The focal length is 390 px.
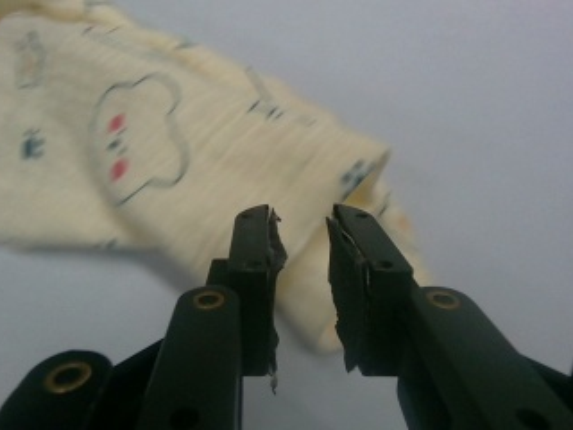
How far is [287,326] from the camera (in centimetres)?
16.1

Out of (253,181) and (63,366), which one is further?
(253,181)

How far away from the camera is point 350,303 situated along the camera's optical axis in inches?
3.27

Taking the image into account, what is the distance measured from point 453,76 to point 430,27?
0.131 feet

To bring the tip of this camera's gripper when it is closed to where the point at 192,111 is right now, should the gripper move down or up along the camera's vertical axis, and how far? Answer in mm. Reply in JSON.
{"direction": "up", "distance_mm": 54}

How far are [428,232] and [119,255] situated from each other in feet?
0.466

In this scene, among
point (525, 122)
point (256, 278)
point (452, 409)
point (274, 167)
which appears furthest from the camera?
point (525, 122)

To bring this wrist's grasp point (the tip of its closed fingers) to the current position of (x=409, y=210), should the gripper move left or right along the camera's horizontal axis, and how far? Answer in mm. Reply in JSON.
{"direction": "right", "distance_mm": 53}

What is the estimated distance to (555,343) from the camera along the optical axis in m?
0.154

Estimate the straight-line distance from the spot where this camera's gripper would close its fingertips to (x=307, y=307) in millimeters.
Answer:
36

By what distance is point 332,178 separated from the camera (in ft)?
0.462

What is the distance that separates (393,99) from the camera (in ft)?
0.694

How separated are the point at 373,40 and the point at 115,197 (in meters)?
0.171

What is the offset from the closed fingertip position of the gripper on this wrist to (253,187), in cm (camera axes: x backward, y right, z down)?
(-4.5, -1.7, -1.8)

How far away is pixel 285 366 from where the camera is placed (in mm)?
155

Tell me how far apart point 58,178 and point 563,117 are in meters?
0.255

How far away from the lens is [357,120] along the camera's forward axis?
0.206 m

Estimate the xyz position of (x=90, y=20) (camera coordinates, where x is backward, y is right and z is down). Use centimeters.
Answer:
(-22.1, -11.5, -11.4)

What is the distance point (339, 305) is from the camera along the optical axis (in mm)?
90

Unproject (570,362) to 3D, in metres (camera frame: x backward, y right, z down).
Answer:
(-0.151, 0.107, 0.056)

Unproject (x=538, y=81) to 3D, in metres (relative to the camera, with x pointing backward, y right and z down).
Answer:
(-0.211, 0.133, -0.071)

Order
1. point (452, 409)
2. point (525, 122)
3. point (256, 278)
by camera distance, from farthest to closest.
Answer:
point (525, 122) → point (256, 278) → point (452, 409)

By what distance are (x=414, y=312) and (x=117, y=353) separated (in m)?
0.134

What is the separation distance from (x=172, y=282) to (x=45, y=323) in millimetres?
58

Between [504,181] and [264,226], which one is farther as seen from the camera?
[504,181]

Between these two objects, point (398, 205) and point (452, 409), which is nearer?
point (452, 409)

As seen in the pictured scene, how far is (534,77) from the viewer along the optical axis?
0.213 metres
